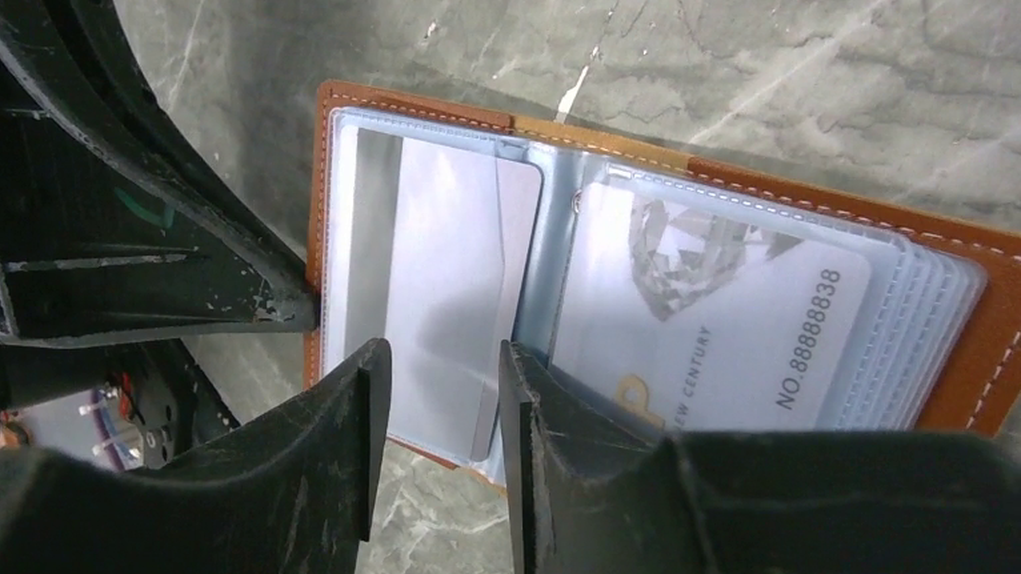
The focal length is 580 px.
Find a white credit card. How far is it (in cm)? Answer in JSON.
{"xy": [712, 304], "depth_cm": 11.1}
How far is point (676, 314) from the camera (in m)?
0.116
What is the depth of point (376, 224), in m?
0.151
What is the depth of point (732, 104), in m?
0.110
